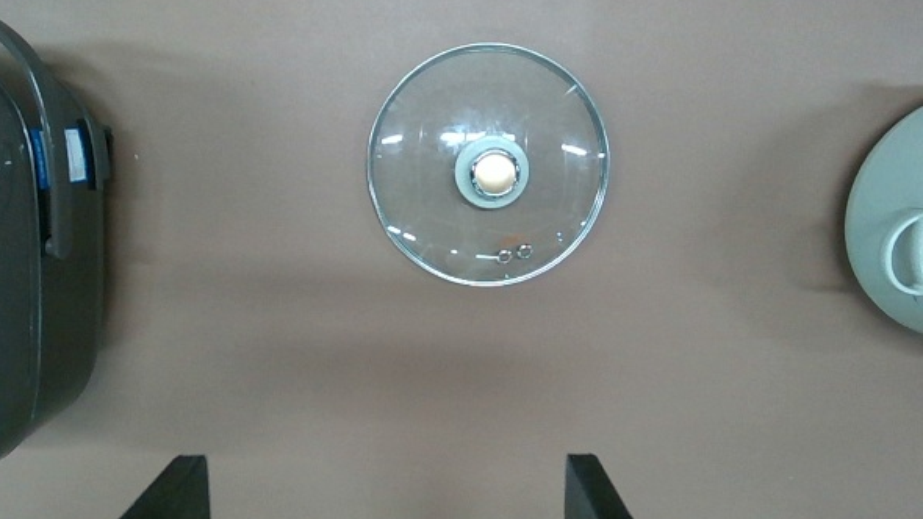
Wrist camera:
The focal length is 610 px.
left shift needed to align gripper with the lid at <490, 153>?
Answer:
No
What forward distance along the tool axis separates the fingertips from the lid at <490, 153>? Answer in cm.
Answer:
42.8cm
